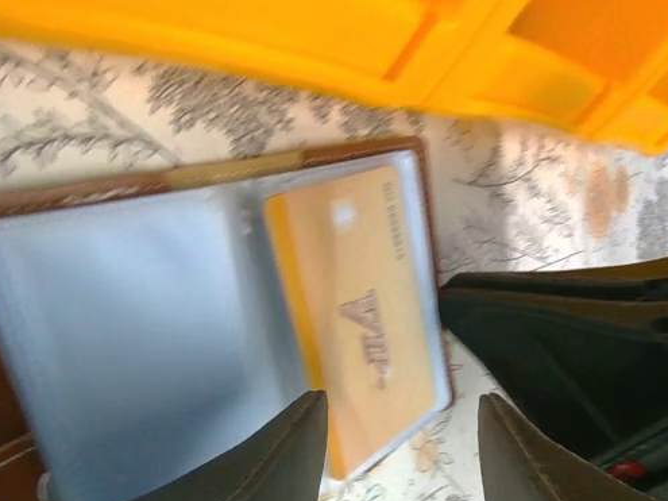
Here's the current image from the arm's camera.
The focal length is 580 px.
[request] Tell me how far into the scene the tan credit card at pixel (335, 220) sits, measured from the camera. I need it in mm. A rough figure will do. Write numbers in words.
[reply] one hundred sixty-six millimetres
[request] Give an estimate of the overall length of the tan credit card at pixel (335, 220). I need it in mm. A rough figure will do. Write numbers in words.
[reply] eighty-five millimetres
